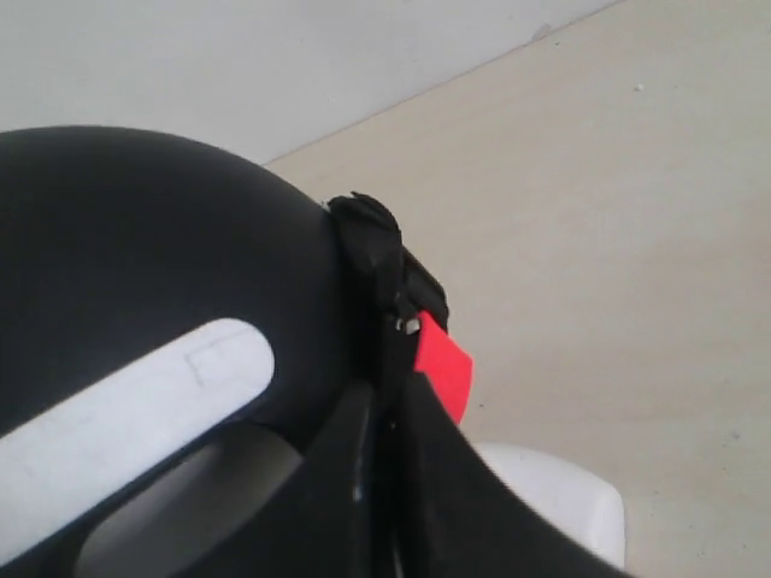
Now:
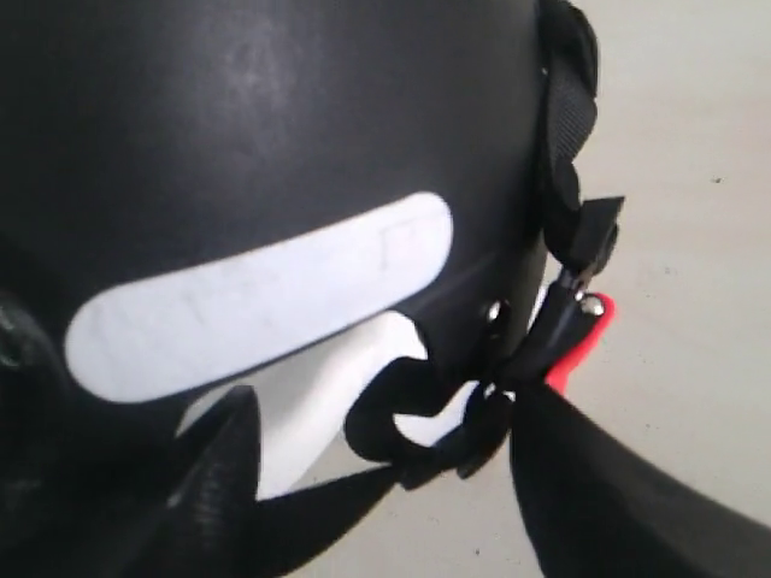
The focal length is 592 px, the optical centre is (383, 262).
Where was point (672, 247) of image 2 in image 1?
[732, 388]
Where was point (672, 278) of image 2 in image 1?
[744, 424]
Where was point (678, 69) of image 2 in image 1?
[677, 201]
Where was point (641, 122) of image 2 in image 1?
[656, 260]
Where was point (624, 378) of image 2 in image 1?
[728, 553]
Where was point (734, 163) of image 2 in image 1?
[766, 285]
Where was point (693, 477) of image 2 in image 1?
out of view
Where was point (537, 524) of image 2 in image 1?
on the gripper
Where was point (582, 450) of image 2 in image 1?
on the gripper
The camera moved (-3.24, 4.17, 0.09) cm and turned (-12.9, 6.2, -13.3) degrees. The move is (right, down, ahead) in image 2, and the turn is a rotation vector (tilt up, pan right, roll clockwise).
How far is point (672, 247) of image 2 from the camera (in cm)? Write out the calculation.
Match in image 1: (732, 388)
Lens distortion: small
Corrected for the turn = (732, 388) rotated by (12.9, -6.2, 13.3) degrees = (621, 314)
Parallax in y = 314 − 247 = 67 px
Pixels from centre = 314 − 262 = 52 px
Depth = (focal length × move down − pixels from centre × move ahead) ÷ parallax = (592 × 4.17 − 52 × 0.09) ÷ 67 = (2468.64 − 4.68) ÷ 67 = 2463.96 ÷ 67 = 36.8 cm
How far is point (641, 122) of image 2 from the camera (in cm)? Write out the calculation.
Match in image 1: (656, 260)
Lens distortion: small
Corrected for the turn = (656, 260) rotated by (12.9, -6.2, 13.3) degrees = (594, 183)
Parallax in y = 183 − 122 = 61 px
Pixels from centre = 183 − 262 = -79 px
Depth = (focal length × move down − pixels from centre × move ahead) ÷ parallax = (592 × 4.17 − (-79) × 0.09) ÷ 61 = (2468.64 − (-7.11)) ÷ 61 = 2475.75 ÷ 61 = 40.6 cm
